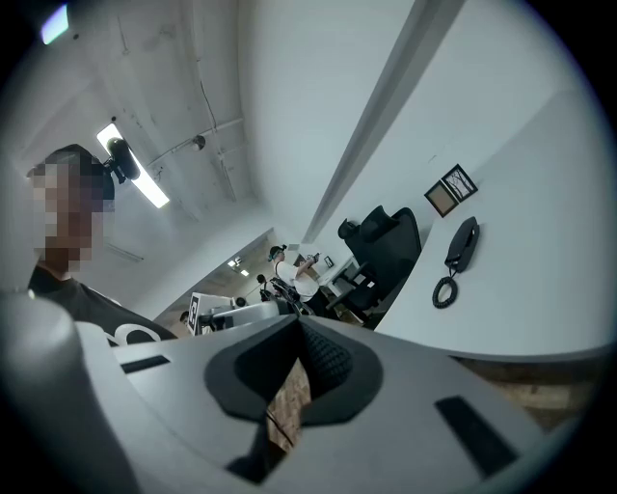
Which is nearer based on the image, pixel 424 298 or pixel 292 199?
pixel 424 298

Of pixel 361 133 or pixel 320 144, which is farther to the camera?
pixel 320 144

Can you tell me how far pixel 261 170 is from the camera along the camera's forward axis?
200.2cm

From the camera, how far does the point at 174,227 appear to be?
223.4 centimetres

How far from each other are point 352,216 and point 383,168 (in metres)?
0.616

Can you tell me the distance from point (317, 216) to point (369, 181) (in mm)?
871

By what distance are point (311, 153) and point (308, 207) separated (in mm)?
673

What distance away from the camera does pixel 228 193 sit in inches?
104.08

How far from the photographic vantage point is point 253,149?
1.765m

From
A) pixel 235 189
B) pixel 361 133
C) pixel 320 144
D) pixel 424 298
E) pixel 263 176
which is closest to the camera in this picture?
pixel 424 298

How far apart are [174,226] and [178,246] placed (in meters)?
0.401

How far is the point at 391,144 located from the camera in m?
0.760

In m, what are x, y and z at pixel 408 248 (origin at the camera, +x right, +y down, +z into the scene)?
(0.586, 0.012, 0.737)

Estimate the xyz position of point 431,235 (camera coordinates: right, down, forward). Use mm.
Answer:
(557, -46, 531)

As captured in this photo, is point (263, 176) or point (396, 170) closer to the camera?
point (396, 170)

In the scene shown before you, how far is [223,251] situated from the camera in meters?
2.414

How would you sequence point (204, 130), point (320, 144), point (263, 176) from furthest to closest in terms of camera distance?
point (263, 176) → point (204, 130) → point (320, 144)

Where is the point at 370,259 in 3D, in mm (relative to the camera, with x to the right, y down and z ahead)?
(505, 100, 1081)

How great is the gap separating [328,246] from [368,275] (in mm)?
1131

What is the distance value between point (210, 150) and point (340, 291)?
263.0cm

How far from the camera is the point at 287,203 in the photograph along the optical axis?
2055mm

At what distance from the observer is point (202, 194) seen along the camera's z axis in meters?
2.209

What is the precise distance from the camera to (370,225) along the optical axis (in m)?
0.932
